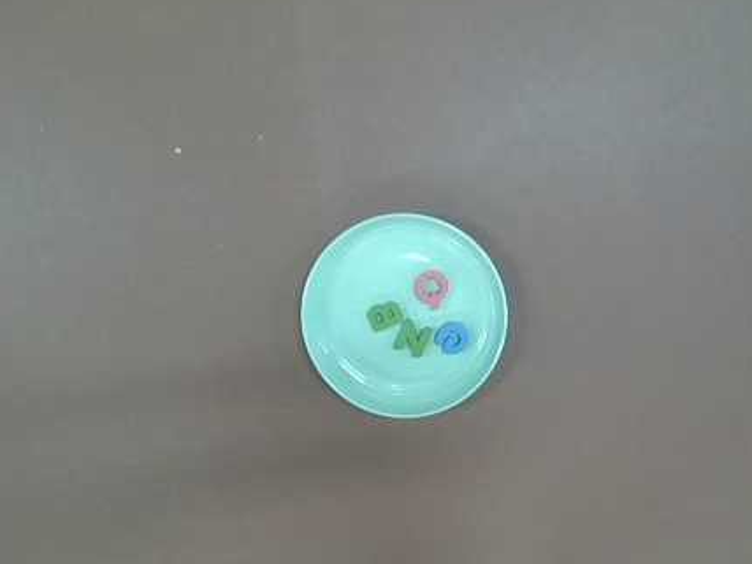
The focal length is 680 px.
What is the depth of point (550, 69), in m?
0.634
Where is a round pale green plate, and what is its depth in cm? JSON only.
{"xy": [369, 267], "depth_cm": 66.7}
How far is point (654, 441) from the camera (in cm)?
69.8
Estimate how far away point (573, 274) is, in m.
0.669
